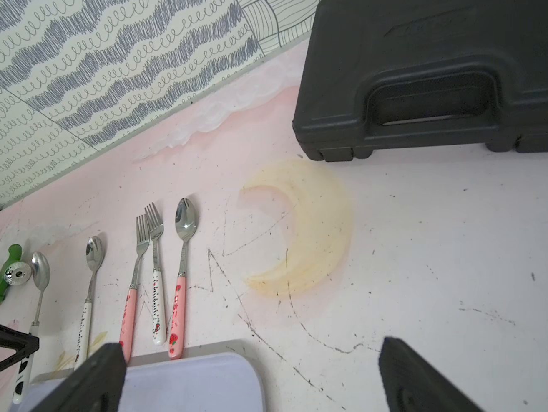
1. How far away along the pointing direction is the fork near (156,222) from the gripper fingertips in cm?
around 29.0 centimetres
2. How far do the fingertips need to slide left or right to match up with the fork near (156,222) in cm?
left: 13.8 centimetres
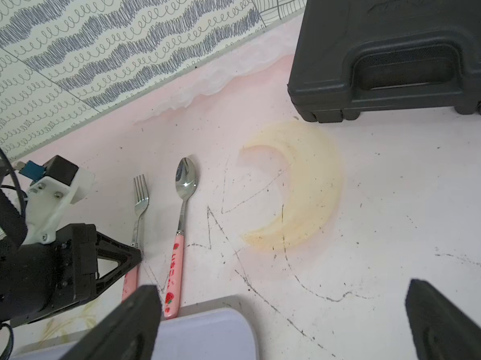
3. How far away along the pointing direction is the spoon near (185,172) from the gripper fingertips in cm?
around 24.6 centimetres
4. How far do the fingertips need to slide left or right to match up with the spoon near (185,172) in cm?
left: 13.0 centimetres
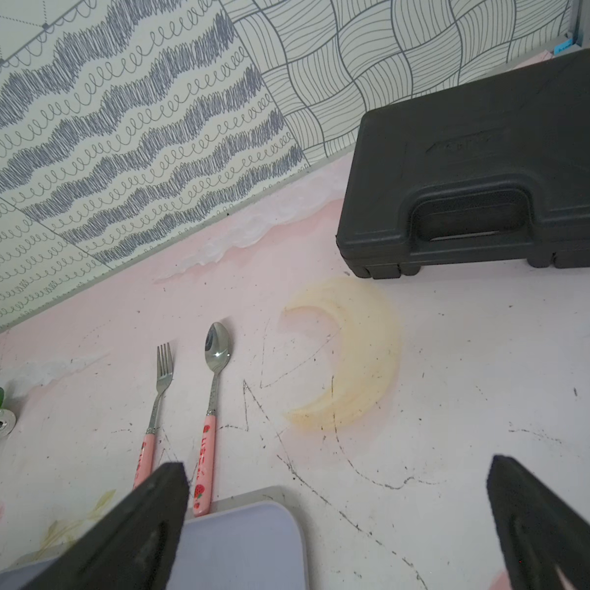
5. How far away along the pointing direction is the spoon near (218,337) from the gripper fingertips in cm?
around 25.3 centimetres
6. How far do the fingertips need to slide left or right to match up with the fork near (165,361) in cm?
left: 21.3 centimetres
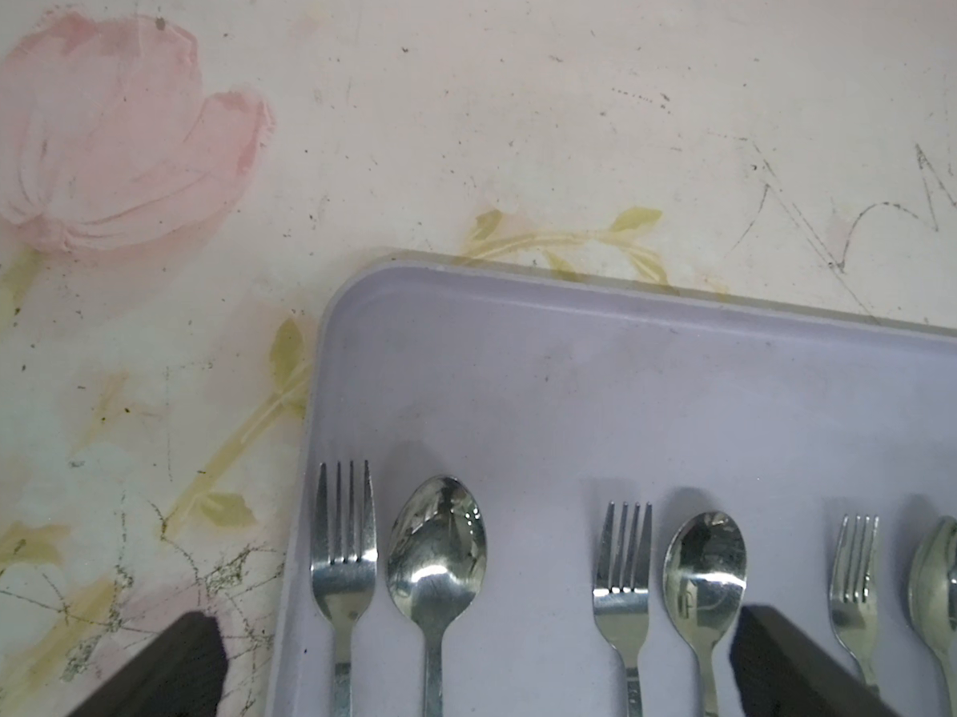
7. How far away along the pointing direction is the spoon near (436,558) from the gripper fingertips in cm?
around 7.7 centimetres
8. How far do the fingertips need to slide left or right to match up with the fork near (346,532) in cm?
left: 5.0 centimetres
